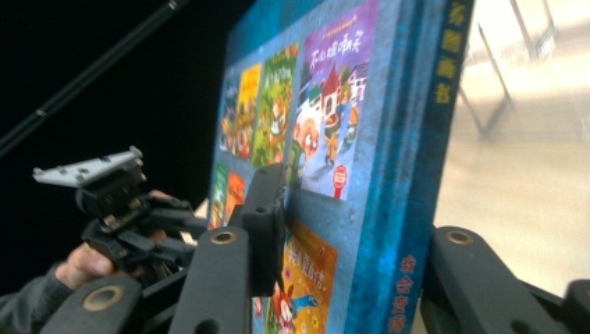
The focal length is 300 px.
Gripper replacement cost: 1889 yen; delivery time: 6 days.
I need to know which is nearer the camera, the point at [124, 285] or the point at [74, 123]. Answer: point at [124, 285]
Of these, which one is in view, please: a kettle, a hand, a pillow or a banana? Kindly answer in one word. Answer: Hand
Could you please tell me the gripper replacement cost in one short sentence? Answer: The gripper replacement cost is 1889 yen.
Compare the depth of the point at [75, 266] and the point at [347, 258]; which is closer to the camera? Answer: point at [347, 258]
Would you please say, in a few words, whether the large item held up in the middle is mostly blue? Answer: Yes, mostly blue.
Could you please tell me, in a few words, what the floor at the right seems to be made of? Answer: Pale wood or laminate
